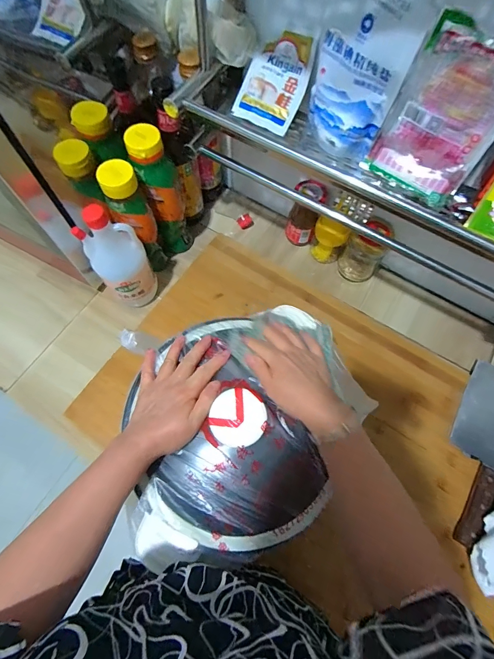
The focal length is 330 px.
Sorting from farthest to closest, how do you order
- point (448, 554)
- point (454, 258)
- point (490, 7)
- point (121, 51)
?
point (454, 258)
point (121, 51)
point (448, 554)
point (490, 7)

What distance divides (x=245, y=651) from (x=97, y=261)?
1.618 feet

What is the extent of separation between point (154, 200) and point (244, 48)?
0.241 metres

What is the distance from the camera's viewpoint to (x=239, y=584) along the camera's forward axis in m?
0.303

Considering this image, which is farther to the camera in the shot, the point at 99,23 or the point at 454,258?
the point at 454,258

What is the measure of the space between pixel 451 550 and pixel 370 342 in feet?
1.067

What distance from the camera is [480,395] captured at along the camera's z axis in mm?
578

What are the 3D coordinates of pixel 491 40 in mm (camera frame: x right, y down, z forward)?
(249, -294, 336)

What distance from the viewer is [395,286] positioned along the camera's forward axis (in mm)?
669

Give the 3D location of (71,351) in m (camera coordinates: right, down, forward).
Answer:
(-0.339, 0.042, 0.636)

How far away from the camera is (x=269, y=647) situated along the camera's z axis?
205 mm

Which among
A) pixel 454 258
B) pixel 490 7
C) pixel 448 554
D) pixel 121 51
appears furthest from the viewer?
pixel 454 258

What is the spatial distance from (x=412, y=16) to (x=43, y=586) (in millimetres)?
595

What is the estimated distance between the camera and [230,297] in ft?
2.052

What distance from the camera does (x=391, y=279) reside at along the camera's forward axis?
67.2 centimetres

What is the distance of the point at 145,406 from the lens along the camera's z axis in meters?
0.370

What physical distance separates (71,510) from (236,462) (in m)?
0.158

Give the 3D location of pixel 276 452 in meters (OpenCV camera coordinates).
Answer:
(0.032, 0.134, 0.357)

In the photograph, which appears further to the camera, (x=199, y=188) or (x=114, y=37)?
(x=199, y=188)

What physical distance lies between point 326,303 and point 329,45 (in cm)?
37.8

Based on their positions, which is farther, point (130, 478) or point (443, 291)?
point (443, 291)

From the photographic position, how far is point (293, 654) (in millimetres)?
206

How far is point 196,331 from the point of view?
440mm
